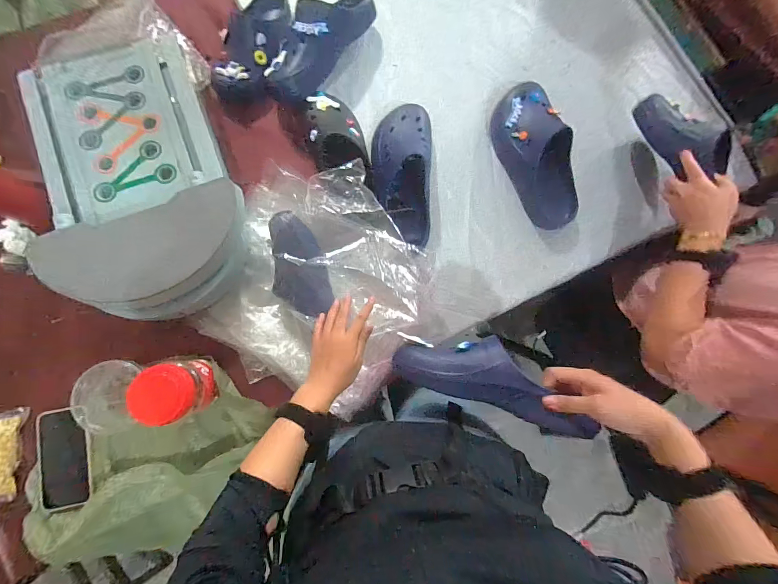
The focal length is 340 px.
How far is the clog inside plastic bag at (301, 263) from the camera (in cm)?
60.9
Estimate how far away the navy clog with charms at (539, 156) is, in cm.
67.7
